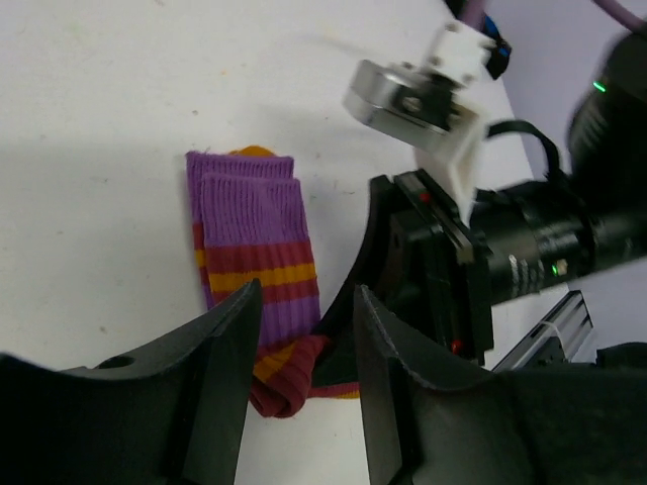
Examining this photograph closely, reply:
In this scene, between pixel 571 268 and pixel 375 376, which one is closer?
pixel 375 376

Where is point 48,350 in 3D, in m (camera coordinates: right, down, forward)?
(-0.122, 0.047, 0.175)

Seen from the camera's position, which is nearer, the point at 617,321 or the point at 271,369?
the point at 271,369

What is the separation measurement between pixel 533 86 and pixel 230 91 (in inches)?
23.60

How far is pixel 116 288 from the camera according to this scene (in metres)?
0.20

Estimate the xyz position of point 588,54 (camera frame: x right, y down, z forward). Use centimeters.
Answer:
(41.5, -29.7, 60.8)

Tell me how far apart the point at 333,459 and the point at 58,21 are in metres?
0.31

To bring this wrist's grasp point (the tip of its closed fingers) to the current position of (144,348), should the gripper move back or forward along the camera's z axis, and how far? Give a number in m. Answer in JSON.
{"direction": "back", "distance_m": 0.064}

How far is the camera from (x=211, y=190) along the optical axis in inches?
9.07

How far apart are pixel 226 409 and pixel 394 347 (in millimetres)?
47

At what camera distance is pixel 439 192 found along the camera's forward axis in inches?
7.13

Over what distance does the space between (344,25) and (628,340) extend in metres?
0.68

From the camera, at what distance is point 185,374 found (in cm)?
7.1

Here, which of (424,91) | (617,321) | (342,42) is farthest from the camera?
(617,321)

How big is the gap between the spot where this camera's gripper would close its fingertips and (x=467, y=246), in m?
0.07

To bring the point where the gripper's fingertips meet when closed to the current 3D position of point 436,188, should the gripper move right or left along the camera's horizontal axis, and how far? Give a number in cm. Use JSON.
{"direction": "right", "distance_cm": 5.9}

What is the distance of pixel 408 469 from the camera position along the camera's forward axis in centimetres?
6.6

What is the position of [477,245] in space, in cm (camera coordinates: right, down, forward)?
(6.4, 0.0, 16.2)

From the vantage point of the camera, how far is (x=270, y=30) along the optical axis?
318 millimetres

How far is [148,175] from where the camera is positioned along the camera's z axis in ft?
0.73

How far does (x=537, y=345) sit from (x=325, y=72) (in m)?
0.42

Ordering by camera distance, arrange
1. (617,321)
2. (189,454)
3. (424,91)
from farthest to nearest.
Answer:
(617,321) → (424,91) → (189,454)

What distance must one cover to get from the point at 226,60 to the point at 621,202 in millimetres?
255

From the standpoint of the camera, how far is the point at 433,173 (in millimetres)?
187

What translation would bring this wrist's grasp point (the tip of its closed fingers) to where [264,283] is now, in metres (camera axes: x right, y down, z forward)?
(-0.027, 0.004, 0.080)

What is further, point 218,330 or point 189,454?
point 218,330

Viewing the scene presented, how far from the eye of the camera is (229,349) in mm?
103
